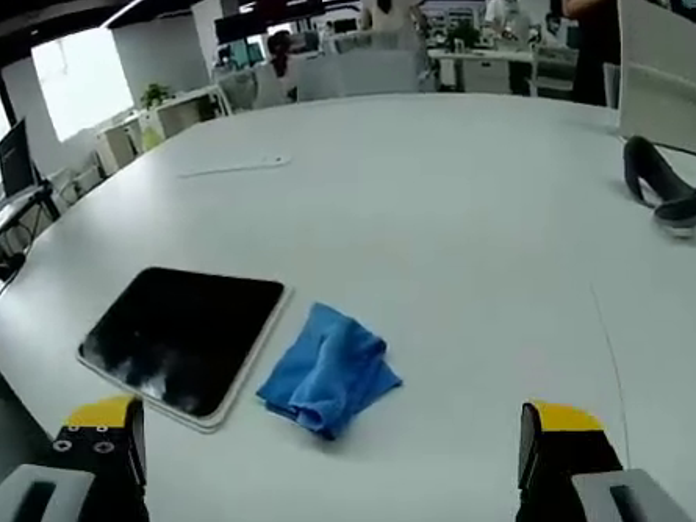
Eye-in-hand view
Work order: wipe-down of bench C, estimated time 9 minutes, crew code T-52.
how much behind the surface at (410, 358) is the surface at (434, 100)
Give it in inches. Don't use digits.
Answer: Twenty-five inches.
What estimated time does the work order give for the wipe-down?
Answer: 9 minutes
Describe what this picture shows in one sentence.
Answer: Two gripper arms reach over a large white table holding a dark-screened flat object, a crumpled blue cloth and a pair of black shoes, with people and desks in an office behind.
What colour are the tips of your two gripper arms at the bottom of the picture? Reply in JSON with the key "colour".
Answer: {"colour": "yellow and black"}
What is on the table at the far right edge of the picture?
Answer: A pair of black shoes
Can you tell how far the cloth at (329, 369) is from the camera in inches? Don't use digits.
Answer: Eight inches.
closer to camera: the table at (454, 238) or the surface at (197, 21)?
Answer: The table at (454, 238).
